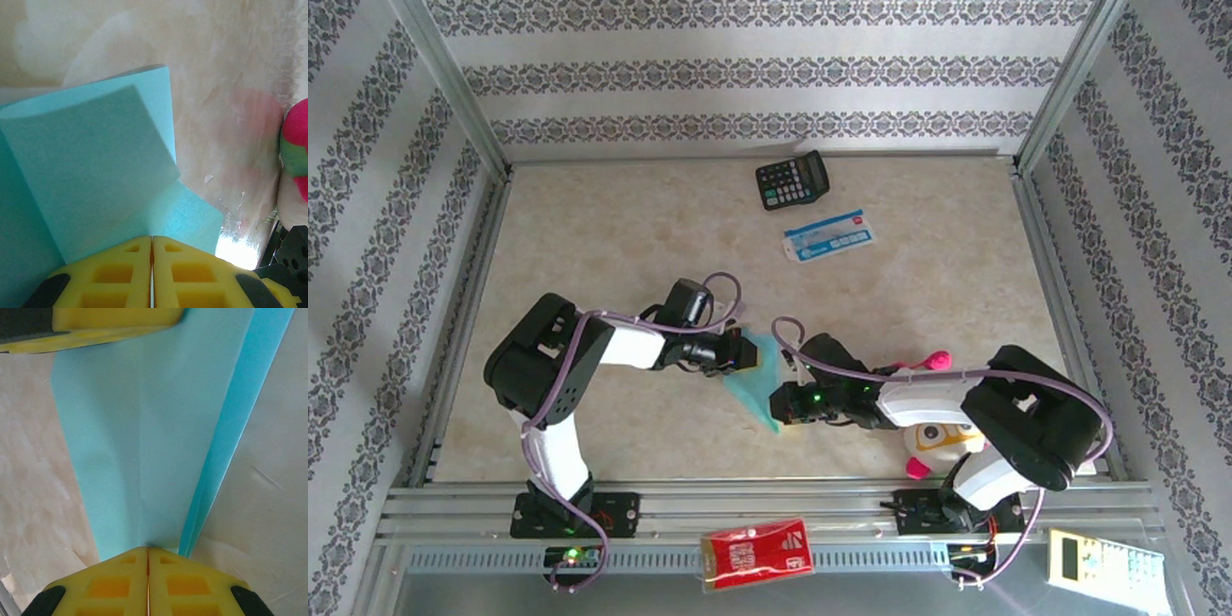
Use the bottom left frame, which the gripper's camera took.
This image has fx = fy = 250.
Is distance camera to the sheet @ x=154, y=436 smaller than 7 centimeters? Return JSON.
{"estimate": false}
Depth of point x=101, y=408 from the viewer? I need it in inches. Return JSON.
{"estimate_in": 4.5}
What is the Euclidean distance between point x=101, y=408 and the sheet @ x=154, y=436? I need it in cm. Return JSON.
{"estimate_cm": 3.3}
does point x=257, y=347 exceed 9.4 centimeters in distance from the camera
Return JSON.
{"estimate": false}
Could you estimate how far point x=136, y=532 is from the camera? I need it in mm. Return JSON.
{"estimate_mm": 105}
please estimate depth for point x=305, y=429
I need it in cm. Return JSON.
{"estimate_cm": 6.6}
